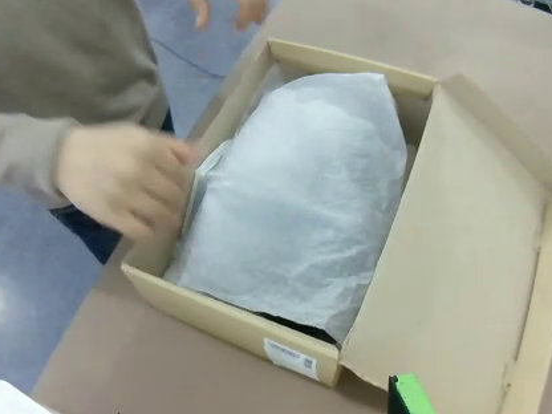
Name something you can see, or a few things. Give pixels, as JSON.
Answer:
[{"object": "box", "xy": [232, 331]}]

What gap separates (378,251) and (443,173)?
10.4 cm

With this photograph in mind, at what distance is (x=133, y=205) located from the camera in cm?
38.1

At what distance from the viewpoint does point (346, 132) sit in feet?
1.627

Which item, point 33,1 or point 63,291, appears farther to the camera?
point 63,291

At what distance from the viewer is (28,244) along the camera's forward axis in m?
1.736

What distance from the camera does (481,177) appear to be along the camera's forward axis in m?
0.496

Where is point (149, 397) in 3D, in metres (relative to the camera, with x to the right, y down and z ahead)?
(-0.132, 0.201, 0.470)

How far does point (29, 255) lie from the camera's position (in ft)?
5.615

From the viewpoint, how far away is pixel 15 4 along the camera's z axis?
473 millimetres

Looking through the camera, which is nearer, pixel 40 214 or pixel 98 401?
pixel 98 401

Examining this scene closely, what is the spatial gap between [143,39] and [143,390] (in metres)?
0.522

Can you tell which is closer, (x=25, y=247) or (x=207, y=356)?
(x=207, y=356)

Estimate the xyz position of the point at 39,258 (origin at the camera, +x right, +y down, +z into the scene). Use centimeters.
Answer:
(-91.2, 18.7, 170.0)

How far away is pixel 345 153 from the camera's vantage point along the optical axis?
0.495 m

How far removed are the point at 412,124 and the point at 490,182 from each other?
0.128 m

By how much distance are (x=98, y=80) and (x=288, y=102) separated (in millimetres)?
293

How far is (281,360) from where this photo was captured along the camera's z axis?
443 mm
